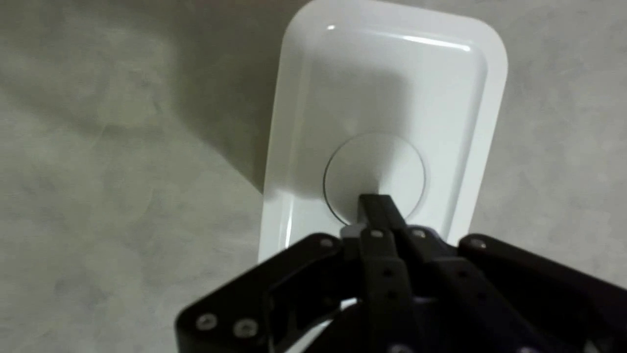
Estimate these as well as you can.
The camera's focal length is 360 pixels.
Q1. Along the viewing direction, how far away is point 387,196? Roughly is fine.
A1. approximately 7 inches

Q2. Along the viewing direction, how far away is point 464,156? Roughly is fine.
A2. approximately 7 inches

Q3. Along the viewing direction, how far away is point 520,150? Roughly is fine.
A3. approximately 14 inches

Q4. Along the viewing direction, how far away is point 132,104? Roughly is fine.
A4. approximately 12 inches

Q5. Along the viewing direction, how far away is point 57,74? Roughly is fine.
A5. approximately 11 inches

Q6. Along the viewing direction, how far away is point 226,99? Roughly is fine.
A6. approximately 12 inches

